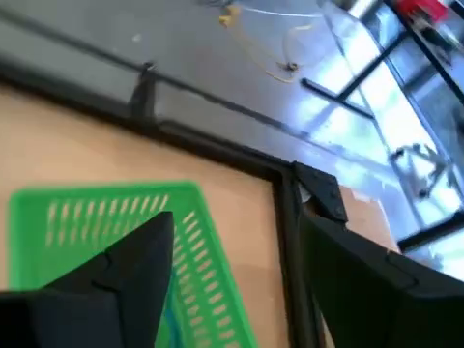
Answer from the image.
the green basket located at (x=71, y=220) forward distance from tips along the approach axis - 0.07 meters
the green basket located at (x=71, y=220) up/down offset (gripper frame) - down 0.04 meters
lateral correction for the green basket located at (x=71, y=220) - left
